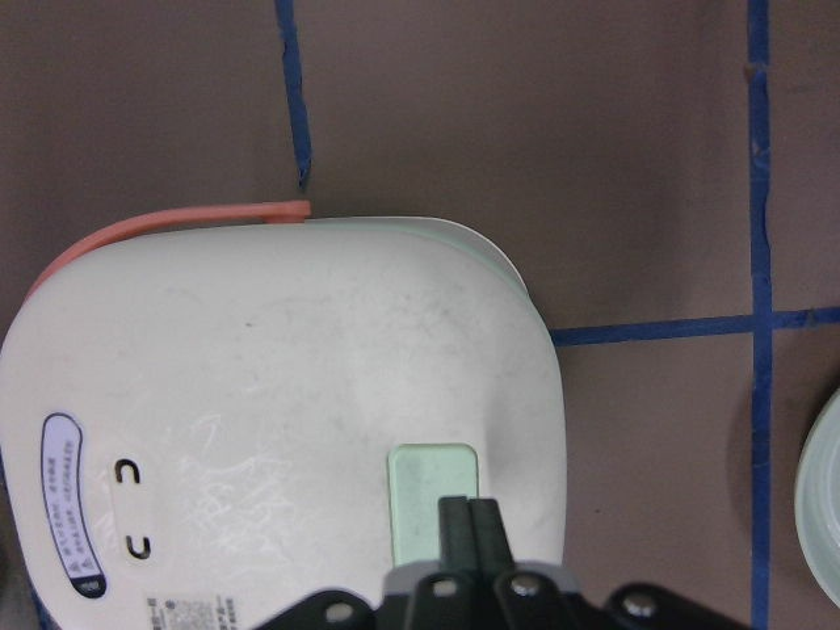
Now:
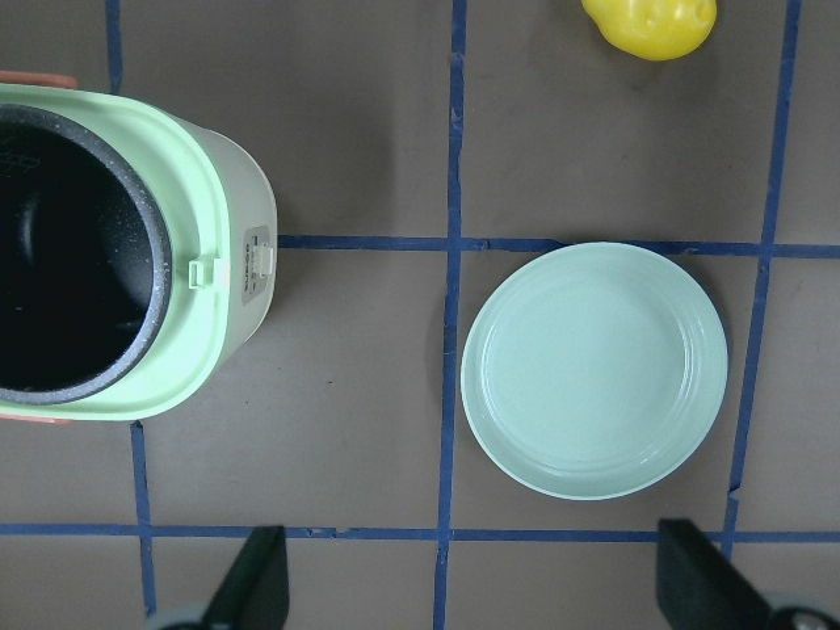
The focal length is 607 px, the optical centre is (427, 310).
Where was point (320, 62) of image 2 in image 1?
[565, 104]
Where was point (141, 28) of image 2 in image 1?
[331, 95]
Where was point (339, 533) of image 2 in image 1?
out of view
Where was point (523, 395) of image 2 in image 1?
out of view
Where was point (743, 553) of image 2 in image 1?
out of view
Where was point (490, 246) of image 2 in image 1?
[816, 319]
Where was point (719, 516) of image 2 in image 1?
out of view
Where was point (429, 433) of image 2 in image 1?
[736, 568]
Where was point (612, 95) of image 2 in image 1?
out of view
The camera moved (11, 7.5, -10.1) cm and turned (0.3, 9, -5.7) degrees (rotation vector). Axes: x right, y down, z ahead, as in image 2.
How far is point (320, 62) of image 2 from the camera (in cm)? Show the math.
In image 1: (565, 104)
Lens distortion: small
Without the rotation = (565, 104) rotated by (-0.3, -9, 5.7) degrees = (486, 122)
Parallax in x = 486 − 320 = 166 px
Pixels from centre = 486 − 427 = 59 px
Depth = (focal length × move right − pixels from centre × move ahead) / parallax = (607 × 11 − 59 × (-10.1)) / 166 = (6677 − (-595.9)) / 166 = 7272.9 / 166 = 43.8 cm
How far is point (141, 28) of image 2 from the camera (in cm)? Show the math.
In image 1: (331, 95)
Lens distortion: small
Without the rotation = (331, 95) rotated by (-0.3, -9, 5.7) degrees = (253, 77)
Parallax in x = 253 − 141 = 112 px
Pixels from centre = 253 − 427 = -174 px
Depth = (focal length × move right − pixels from centre × move ahead) / parallax = (607 × 11 − (-174) × (-10.1)) / 112 = (6677 − 1757.4) / 112 = 4919.6 / 112 = 43.9 cm
